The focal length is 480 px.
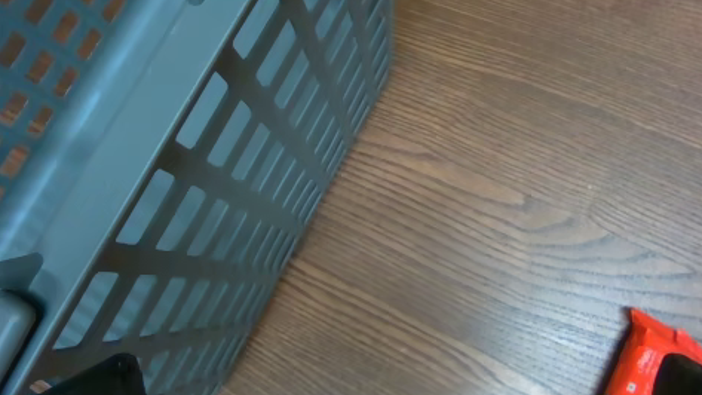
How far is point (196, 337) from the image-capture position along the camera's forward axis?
0.851ft

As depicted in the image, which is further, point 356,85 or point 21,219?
point 21,219

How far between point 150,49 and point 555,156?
34.3cm

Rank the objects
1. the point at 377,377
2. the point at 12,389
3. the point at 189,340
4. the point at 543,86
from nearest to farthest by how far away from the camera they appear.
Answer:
the point at 12,389 < the point at 189,340 < the point at 377,377 < the point at 543,86

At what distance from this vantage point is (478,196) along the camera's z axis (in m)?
0.37

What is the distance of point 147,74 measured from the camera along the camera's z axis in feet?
0.48

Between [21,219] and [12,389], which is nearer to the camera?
[12,389]

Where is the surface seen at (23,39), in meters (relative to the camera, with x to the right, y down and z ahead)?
(-0.222, -0.107, 0.348)

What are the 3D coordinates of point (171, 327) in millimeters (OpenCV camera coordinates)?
(-80, 59, 222)

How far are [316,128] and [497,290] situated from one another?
0.18m

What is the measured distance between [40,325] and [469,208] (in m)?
0.30

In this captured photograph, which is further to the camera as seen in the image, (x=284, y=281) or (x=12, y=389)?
(x=284, y=281)

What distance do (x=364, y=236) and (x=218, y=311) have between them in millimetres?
142

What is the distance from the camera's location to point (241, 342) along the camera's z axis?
352mm

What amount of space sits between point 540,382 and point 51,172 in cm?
41.2

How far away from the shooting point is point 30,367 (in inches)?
5.11

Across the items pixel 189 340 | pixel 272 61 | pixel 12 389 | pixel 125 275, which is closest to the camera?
pixel 12 389

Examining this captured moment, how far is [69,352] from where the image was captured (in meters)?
0.15

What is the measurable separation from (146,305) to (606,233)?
1.026 ft

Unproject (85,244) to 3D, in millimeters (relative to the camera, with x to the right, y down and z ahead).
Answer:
(-71, 13, 135)

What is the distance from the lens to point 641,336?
30.7 centimetres

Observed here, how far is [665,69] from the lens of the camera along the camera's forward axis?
0.36 metres

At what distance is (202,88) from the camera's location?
144 mm
